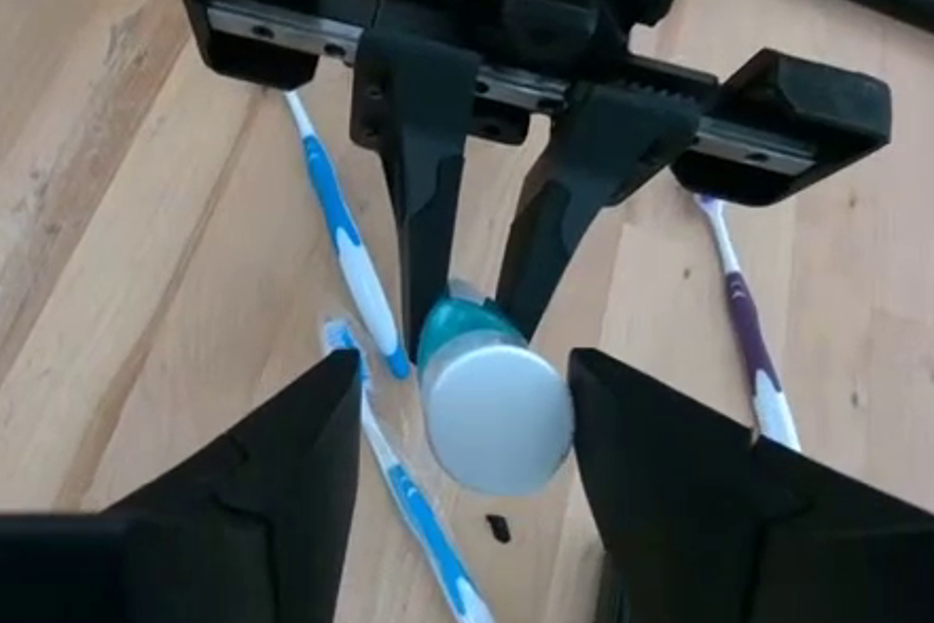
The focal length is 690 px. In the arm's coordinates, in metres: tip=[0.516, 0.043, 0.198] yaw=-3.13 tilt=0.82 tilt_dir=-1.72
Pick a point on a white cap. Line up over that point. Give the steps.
White cap: at (494, 390)
Where the gripper would land: (463, 374)
Gap right in the picture ≈ 0.002 m
Gap up in the picture ≈ -0.005 m
Picture right, in the arm's axes = (cos(yaw), sin(yaw)) = (cos(-3.13), sin(-3.13)) = (-1.000, -0.012)
Picture up, in the arm's axes = (-sin(yaw), cos(yaw)) = (0.012, -1.000)
Move = gap right × picture right + gap up × picture up = 0.002 × (-1.000, -0.012) + (-0.005) × (0.012, -1.000) = (-0.002, 0.005) m
Goal = tip + move = (0.516, 0.043) + (-0.002, 0.005) = (0.514, 0.048) m
Distance to move = √((-0.002)² + 0.005²) = 0.005 m
Already lined up (within 0.02 m)? 0.005 < 0.02, so yes
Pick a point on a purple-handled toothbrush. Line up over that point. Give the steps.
Purple-handled toothbrush: at (767, 393)
Where the gripper would land: (463, 374)
Gap right in the picture ≈ 0.194 m
Gap up in the picture ≈ 0.050 m (measured parallel to the ground, though from here the point appears below the landing spot)
Picture right, in the arm's axes = (cos(yaw), sin(yaw)) = (cos(-3.13), sin(-3.13)) = (-1.000, -0.012)
Picture up, in the arm's axes = (-sin(yaw), cos(yaw)) = (0.012, -1.000)
Move = gap right × picture right + gap up × picture up = 0.194 × (-1.000, -0.012) + 0.050 × (0.012, -1.000) = (-0.193, -0.052) m
Goal = tip + move = (0.516, 0.043) + (-0.193, -0.052) = (0.323, -0.009) m
Distance to move = √((-0.193)² + (-0.052)²) = 0.200 m
Already lined up (within 0.02 m)? 0.200 ≥ 0.02, so no
